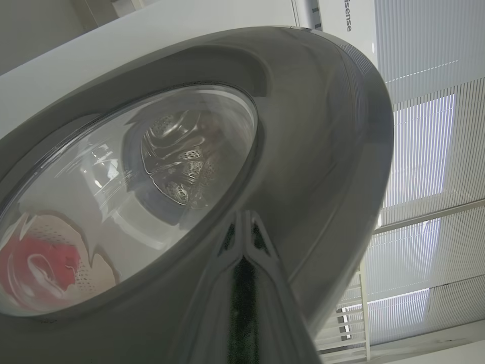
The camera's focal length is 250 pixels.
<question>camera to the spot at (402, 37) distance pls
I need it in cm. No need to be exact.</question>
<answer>The spot at (402, 37) sits about 128 cm away.</answer>
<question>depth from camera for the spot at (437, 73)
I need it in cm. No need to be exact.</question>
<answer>136 cm, roughly.</answer>
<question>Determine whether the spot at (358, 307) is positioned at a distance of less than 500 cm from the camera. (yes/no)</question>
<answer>Yes.</answer>
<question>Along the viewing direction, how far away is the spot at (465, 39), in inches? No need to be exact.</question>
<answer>Roughly 50 in.</answer>
